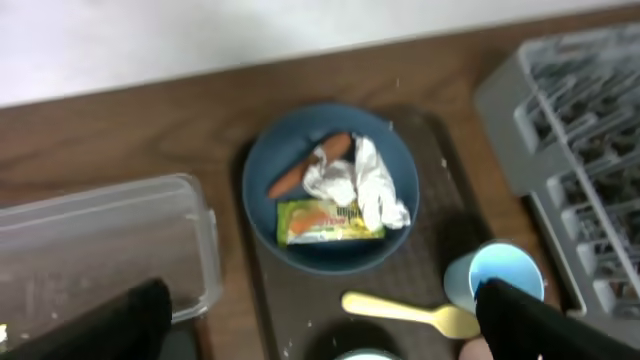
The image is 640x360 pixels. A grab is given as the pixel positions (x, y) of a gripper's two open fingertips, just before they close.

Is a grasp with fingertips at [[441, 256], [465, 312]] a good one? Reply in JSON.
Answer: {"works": false, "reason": "slips"}

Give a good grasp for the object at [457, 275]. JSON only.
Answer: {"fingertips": [[454, 258], [525, 299]]}

